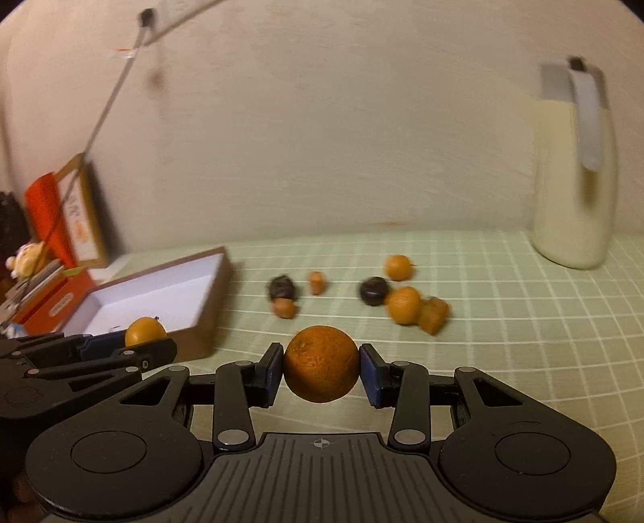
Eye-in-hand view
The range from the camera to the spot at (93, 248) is 0.683 meters.
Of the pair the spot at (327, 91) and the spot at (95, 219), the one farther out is the spot at (95, 219).
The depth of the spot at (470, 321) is 0.279 meters.
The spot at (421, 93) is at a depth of 0.363 meters.
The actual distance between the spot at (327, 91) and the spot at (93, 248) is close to 0.753 meters.
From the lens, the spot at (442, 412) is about 0.189 meters away.
